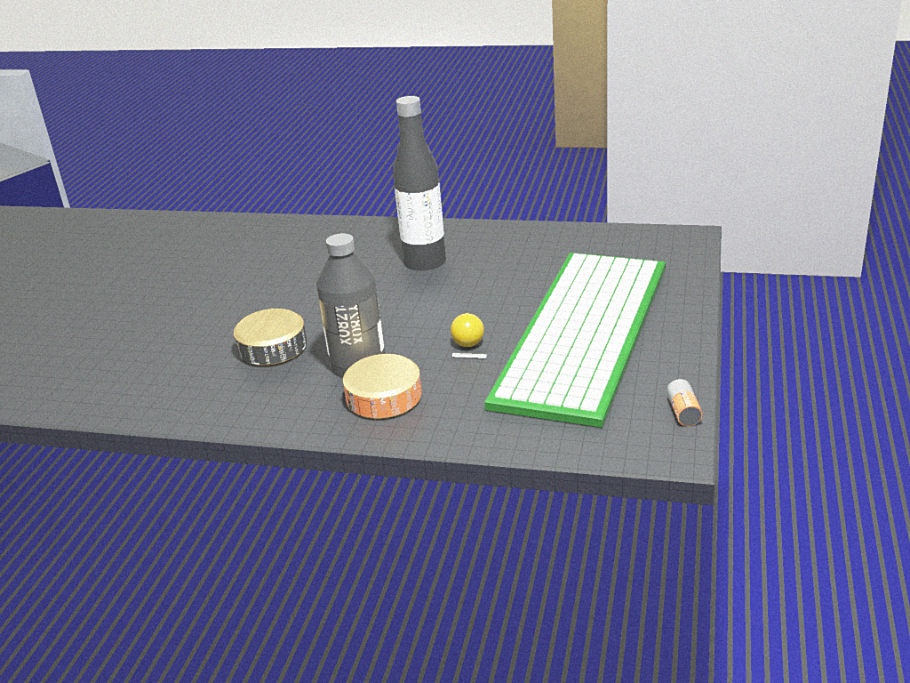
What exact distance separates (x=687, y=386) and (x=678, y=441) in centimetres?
6.9

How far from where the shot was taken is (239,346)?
4.038 ft

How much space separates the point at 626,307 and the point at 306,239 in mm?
520

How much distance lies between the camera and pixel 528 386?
1124 millimetres

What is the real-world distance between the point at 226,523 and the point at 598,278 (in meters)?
1.412

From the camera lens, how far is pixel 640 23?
2.903m

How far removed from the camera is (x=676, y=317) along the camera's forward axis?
1.255 meters

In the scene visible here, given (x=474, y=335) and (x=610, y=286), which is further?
(x=610, y=286)

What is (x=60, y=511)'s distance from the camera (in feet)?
8.210

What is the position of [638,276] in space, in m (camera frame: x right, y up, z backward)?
(0.235, 0.084, -1.315)

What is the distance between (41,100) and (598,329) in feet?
16.217

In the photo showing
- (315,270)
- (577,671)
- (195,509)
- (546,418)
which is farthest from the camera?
(195,509)

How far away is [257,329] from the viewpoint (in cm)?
123.9

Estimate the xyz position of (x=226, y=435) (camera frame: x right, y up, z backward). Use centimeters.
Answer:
(-24.9, -10.2, -111.9)

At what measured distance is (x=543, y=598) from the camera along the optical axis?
2.139 m

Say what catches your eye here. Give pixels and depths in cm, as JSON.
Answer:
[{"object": "can", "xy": [270, 337], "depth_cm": 122.0}]

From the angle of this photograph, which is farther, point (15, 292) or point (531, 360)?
point (15, 292)

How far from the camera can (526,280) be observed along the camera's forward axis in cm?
136.3
